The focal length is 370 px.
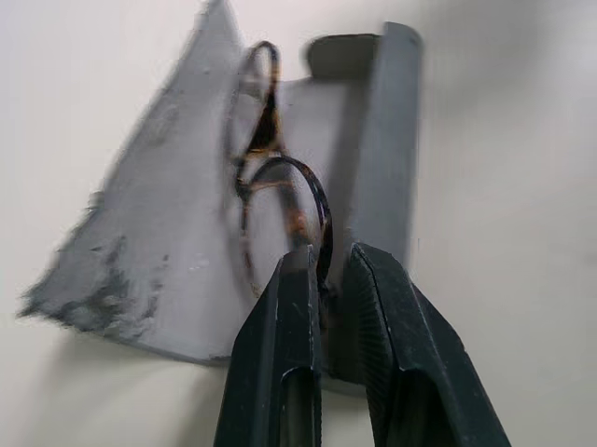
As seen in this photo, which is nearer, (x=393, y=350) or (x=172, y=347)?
(x=393, y=350)

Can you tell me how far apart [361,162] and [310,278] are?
53mm

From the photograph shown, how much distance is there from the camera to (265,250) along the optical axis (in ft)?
0.45

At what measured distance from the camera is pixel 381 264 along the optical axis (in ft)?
0.26

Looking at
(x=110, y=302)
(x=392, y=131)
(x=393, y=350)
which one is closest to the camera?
(x=393, y=350)

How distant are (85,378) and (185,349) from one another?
0.129 feet

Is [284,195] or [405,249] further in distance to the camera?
[284,195]

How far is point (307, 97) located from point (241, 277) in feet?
0.33

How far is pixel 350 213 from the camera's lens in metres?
0.10

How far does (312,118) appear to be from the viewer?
176mm

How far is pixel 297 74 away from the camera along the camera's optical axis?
0.650 feet

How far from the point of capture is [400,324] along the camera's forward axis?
0.07 meters

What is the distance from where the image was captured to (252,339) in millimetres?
66

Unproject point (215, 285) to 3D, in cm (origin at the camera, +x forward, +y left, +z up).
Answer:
(13.6, 3.0, -2.2)

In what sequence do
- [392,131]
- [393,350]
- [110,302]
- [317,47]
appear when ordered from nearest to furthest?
[393,350] → [110,302] → [392,131] → [317,47]

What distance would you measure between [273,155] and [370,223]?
0.07m

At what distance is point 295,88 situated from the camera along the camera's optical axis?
7.48 inches

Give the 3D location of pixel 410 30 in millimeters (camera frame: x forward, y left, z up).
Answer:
(164, -51, 88)

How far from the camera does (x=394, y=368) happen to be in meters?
0.06

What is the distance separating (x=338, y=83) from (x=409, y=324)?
0.496 feet

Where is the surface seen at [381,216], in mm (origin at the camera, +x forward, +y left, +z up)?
(112, -25, 3)

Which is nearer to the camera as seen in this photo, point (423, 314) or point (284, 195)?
point (423, 314)

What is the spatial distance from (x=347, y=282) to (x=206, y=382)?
2.52 inches
